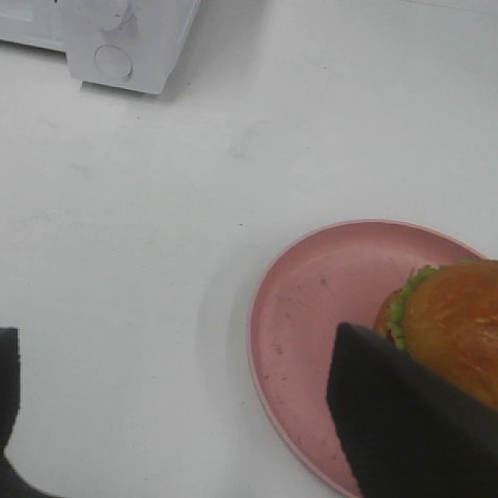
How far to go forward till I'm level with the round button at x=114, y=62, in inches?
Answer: About 15.7 in, forward only.
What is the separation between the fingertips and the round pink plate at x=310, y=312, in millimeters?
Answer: I'd put it at 281 mm.
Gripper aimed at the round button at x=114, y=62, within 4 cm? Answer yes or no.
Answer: No.
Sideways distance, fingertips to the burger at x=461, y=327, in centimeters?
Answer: Looks like 15.9 cm to the right.
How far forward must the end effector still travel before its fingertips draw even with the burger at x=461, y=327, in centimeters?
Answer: About 14.3 cm.
